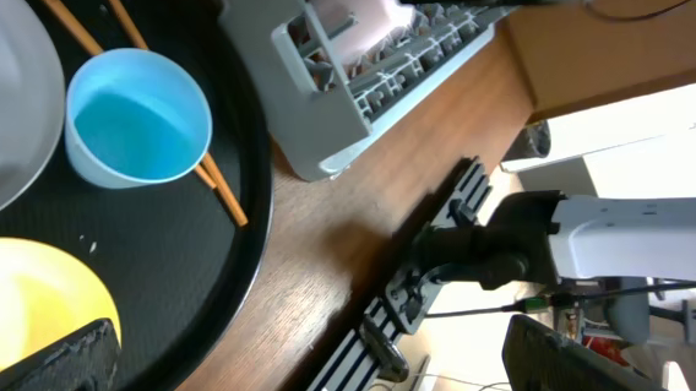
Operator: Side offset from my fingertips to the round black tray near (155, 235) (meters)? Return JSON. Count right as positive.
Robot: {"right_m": -0.120}
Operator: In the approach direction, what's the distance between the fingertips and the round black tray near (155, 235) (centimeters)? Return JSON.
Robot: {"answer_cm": 18.5}
